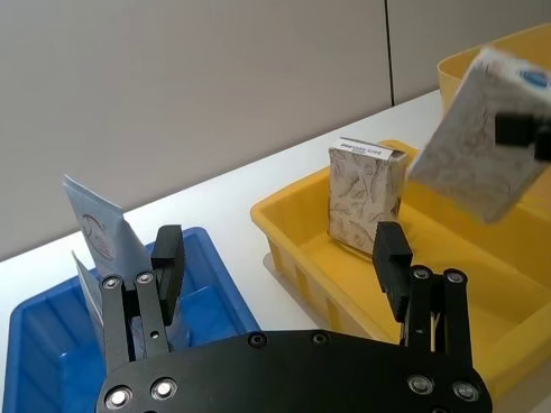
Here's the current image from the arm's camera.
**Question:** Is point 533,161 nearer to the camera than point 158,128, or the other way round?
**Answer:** point 533,161

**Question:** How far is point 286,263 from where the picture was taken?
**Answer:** about 16.4 inches

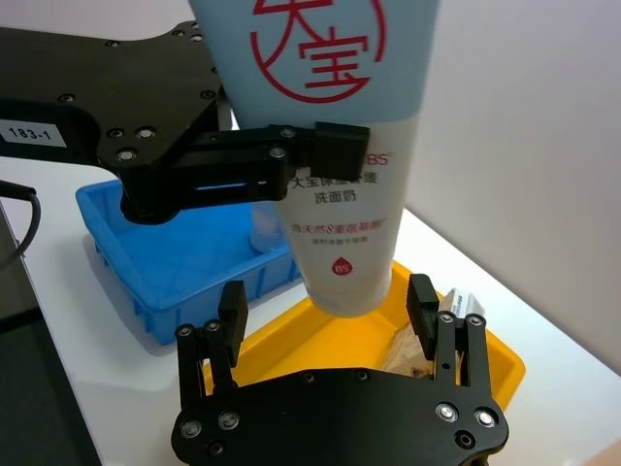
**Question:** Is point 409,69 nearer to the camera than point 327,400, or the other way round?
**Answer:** point 327,400

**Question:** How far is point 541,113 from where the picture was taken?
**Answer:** about 16.4 inches

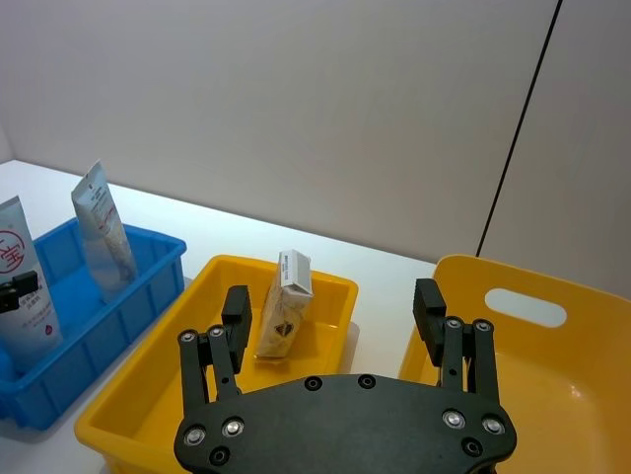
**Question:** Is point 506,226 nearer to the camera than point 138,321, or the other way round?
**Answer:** point 138,321

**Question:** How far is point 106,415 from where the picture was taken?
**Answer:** about 11.9 inches

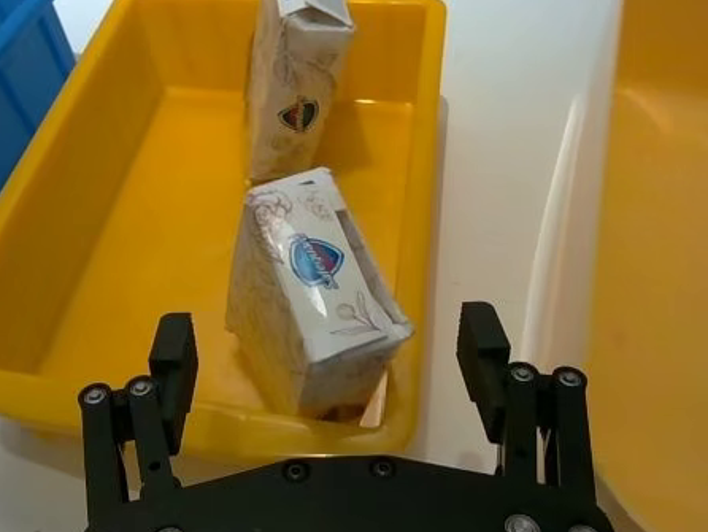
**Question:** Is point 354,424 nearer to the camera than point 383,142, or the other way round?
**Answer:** point 354,424

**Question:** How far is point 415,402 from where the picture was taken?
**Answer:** about 8.1 inches

